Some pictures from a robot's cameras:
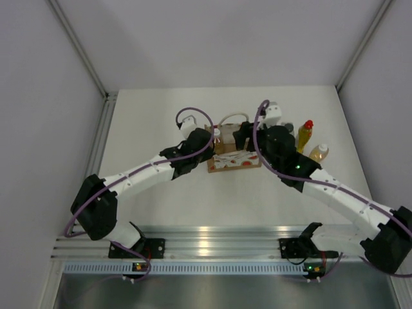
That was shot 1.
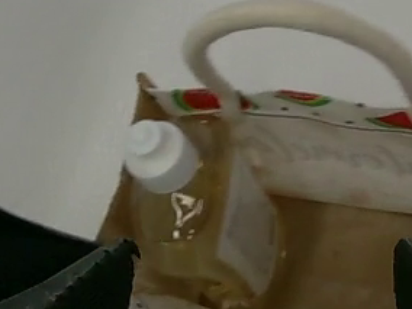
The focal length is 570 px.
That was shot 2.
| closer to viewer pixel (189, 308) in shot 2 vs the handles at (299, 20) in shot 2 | handles at (299, 20) in shot 2 |
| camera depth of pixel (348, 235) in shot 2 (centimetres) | 39.4 |
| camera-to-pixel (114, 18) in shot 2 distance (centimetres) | 59.8 |
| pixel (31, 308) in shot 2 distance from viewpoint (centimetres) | 10.0 |
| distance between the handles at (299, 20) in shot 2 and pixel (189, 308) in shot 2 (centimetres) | 18.5 |
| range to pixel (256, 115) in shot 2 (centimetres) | 31.6 |
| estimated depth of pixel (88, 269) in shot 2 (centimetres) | 12.0 |
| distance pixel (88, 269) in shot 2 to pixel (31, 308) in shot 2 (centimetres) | 2.1 |
